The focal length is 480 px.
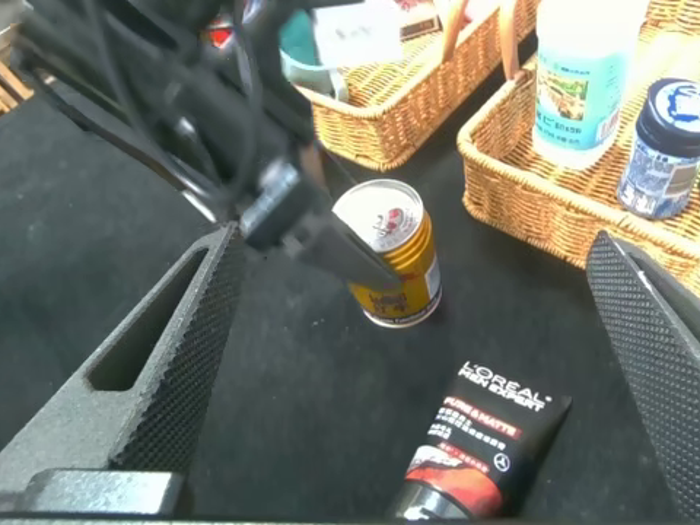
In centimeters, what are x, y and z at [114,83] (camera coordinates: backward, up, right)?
(-20.2, 7.4, -9.7)

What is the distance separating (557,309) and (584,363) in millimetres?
42

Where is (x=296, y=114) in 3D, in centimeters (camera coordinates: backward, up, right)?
(-24.4, 7.5, -2.7)

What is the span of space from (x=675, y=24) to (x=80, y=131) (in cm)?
68.6

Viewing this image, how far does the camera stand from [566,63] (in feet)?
1.024

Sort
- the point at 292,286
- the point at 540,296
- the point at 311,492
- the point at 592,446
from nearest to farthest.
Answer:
1. the point at 592,446
2. the point at 311,492
3. the point at 540,296
4. the point at 292,286

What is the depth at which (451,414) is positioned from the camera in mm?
277

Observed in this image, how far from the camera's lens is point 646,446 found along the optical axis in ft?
0.855

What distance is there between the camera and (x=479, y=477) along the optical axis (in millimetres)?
245

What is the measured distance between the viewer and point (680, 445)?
81 mm

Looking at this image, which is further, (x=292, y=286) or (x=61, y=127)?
(x=61, y=127)

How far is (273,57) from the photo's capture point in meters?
0.230

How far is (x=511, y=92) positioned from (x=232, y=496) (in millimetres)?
356

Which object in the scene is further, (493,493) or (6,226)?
(6,226)

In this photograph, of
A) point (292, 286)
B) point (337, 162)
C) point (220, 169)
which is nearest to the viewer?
point (220, 169)

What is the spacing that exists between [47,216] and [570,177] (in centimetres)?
53.2

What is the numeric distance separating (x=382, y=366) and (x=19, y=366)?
31.5cm

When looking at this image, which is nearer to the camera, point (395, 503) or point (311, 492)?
point (395, 503)

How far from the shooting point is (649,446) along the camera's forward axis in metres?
0.260

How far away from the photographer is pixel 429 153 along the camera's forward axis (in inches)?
17.52

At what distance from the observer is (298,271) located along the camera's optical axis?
406 millimetres

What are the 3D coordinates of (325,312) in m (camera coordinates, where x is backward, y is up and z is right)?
(-0.374, -0.040, -0.018)

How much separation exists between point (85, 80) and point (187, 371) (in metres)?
0.176
